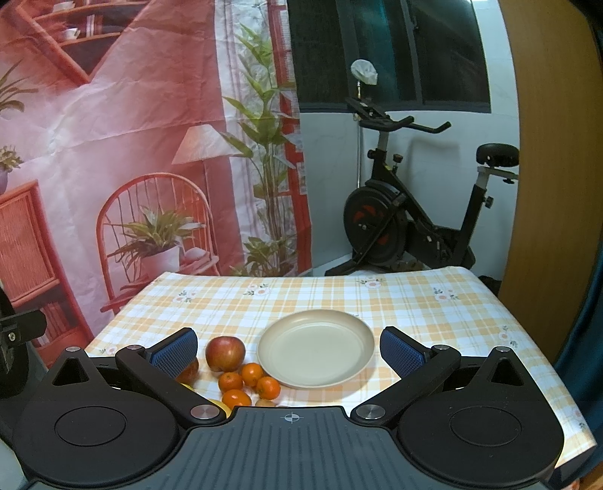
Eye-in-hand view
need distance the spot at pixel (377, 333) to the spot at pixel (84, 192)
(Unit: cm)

Approximately 81.0 centimetres

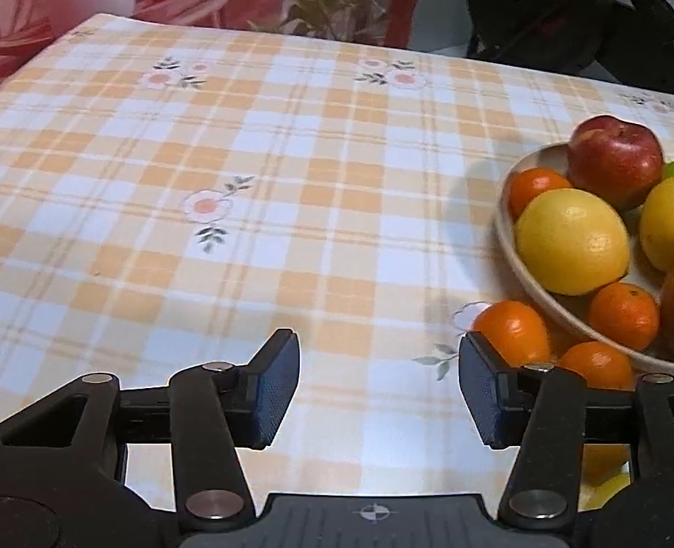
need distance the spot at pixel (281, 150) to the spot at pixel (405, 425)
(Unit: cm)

Approximately 20.9 centimetres

